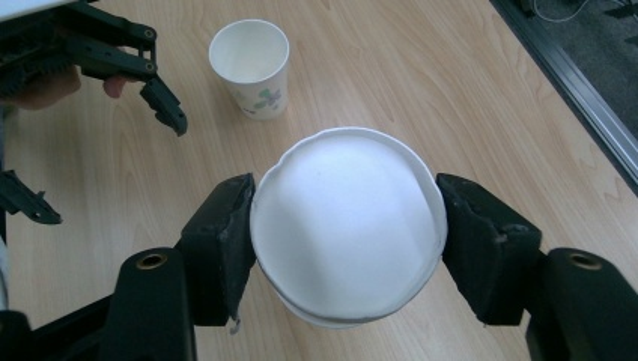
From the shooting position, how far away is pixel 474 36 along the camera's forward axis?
394 millimetres

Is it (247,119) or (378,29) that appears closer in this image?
(247,119)

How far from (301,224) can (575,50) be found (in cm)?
153.5

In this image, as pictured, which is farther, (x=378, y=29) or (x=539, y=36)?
(x=539, y=36)

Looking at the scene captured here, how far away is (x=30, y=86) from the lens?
0.201 metres

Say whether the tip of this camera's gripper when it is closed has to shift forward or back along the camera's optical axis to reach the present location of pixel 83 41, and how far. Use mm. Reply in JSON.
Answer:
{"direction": "forward", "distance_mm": 86}

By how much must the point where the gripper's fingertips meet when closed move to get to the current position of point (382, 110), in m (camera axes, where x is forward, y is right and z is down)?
(0.248, 0.062, -0.083)

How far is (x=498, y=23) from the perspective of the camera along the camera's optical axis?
40.1 cm

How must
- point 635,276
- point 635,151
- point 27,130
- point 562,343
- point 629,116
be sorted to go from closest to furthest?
point 562,343 < point 635,276 < point 27,130 < point 635,151 < point 629,116

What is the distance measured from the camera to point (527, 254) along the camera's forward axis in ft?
0.221

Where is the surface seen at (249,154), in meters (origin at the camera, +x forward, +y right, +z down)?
(0.346, -0.073, -0.028)

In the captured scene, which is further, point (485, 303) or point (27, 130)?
point (27, 130)

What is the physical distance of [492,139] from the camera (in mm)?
346

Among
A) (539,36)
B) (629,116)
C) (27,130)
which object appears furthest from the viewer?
(539,36)

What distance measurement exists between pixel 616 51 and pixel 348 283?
1.611 metres

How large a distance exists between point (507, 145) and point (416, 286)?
1.059 ft

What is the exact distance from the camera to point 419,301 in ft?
0.957

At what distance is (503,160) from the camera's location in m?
0.337

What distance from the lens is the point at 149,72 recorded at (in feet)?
0.714

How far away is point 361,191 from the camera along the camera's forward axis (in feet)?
0.283

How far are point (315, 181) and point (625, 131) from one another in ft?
4.564

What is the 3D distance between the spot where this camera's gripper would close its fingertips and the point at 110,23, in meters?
0.202

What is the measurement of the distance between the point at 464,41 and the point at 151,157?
384mm

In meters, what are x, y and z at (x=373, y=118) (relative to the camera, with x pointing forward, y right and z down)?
(0.358, 0.061, -0.068)

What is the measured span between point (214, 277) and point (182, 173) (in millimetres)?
297

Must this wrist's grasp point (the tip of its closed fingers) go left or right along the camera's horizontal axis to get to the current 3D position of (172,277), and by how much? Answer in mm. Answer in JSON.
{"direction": "left", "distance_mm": 36}

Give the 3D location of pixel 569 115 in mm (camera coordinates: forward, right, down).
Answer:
(354, 274, -71)
